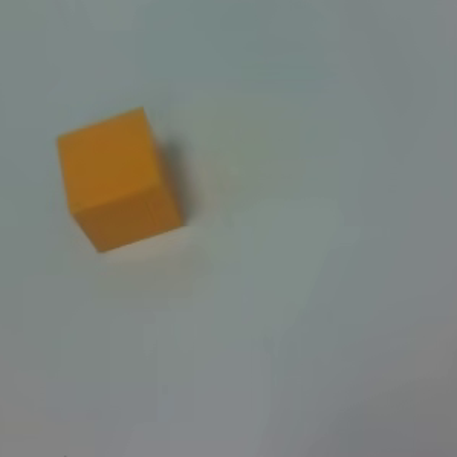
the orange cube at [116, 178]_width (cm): 4
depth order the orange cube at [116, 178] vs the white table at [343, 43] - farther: white table
